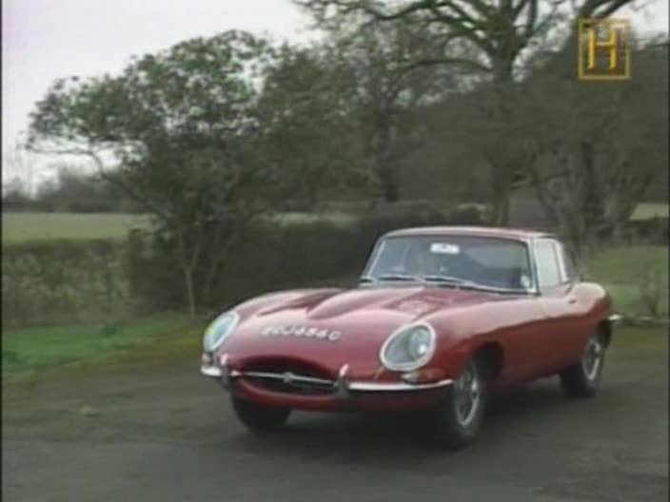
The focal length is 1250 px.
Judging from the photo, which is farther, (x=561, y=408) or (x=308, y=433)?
(x=561, y=408)

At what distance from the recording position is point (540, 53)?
458 inches

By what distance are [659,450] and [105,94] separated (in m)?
8.87

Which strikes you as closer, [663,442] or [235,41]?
[663,442]

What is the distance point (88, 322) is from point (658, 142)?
7847mm

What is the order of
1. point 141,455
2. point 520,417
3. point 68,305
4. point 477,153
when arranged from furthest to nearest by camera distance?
point 477,153 → point 68,305 → point 520,417 → point 141,455

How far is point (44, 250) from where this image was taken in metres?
11.2

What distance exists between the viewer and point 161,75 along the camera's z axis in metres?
14.5

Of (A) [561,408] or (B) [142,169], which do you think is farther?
(B) [142,169]

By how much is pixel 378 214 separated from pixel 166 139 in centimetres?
316

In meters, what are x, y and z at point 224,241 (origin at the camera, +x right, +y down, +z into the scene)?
(-1.42, -0.12, 16.03)

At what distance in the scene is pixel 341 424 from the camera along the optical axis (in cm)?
790

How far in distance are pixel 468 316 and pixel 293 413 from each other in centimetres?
146

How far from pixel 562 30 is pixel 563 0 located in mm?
1366

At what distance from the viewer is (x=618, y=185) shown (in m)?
17.0

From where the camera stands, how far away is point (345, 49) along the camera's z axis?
1429cm

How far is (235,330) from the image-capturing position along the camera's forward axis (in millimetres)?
7496

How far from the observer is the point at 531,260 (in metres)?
8.83

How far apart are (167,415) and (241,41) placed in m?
7.45

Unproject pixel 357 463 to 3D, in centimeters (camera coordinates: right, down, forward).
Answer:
(12, 115, 676)

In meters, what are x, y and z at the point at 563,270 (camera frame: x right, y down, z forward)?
(1.75, 0.15, 9.56)

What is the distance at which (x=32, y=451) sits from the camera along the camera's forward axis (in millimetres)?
6801

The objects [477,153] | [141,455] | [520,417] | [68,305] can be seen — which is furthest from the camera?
[477,153]
